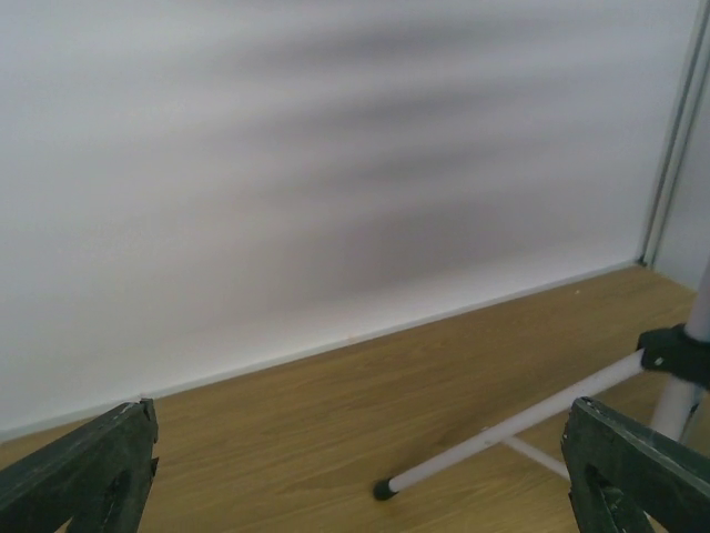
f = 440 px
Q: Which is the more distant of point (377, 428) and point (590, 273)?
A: The farther one is point (590, 273).
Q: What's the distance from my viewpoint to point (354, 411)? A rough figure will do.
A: Looks like 23 in.
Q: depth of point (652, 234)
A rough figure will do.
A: About 33 in from the camera.
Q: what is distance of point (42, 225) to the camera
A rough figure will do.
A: 20 in, roughly.
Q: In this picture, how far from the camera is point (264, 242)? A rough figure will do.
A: Close to 24 in.
